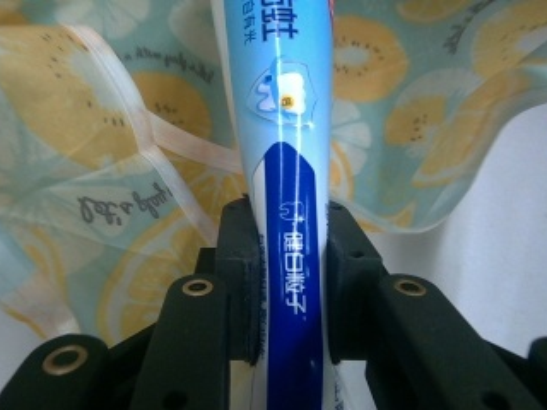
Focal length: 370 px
From the camera's point of view, is the surface at column 137, row 190 or the tube seen at column 288, row 171 farther away? Between the tube seen at column 288, row 171 and the surface at column 137, row 190, the greater distance from the camera belongs to the surface at column 137, row 190.
At what distance from the camera does the surface at column 380, row 212 appear? The surface at column 380, row 212 lies at roughly 146 millimeters from the camera.
Camera-wise, the surface at column 453, row 140 or the surface at column 325, row 38, which is closer? Of the surface at column 453, row 140 and the surface at column 325, row 38, the lower depth value goes to the surface at column 325, row 38.
Depth of the surface at column 322, row 178 from the viewer? From where the picture was taken, the surface at column 322, row 178 is about 82 millimeters away.
